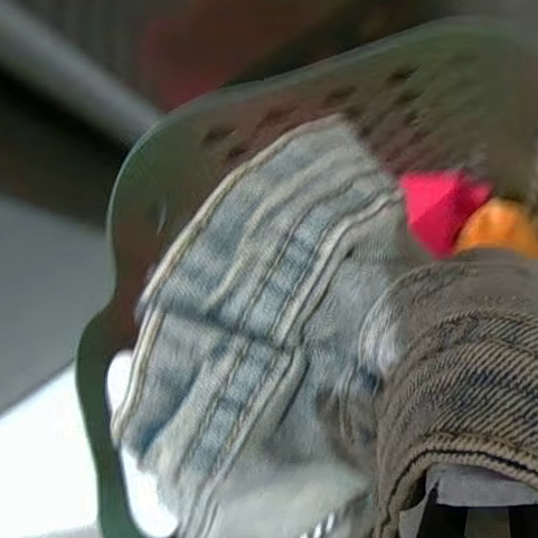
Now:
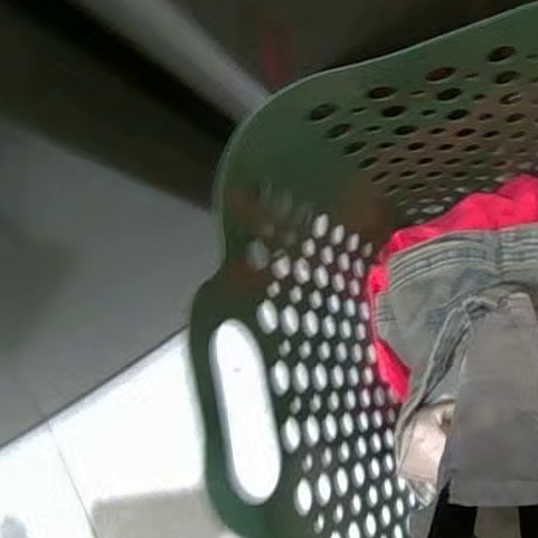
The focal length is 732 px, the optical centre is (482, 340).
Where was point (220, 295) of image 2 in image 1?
[113, 325]
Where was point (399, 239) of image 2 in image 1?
hidden
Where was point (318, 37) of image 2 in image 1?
[211, 58]
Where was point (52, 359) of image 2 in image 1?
out of view
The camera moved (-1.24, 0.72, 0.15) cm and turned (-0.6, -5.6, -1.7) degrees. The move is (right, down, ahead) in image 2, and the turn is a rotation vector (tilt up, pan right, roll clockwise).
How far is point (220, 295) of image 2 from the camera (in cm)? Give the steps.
Same point in image 1: (113, 325)
Lens distortion: small
Corrected for the turn = (113, 325) rotated by (0.6, 5.6, 1.7) degrees = (199, 309)
Parallax in x = 199 − 220 = -21 px
Pixels from centre = 199 − 482 = -283 px
Depth = (focal length × move right − pixels from centre × move ahead) / parallax = (732 × (-1.24) − (-283) × 0.15) / (-21) = (-907.68 − (-42.45)) / (-21) = -865.23 / (-21) = 41.2 cm
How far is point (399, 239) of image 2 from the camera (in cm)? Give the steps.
Same point in image 1: hidden, so can't triangulate
Depth ≈ 61.9 cm
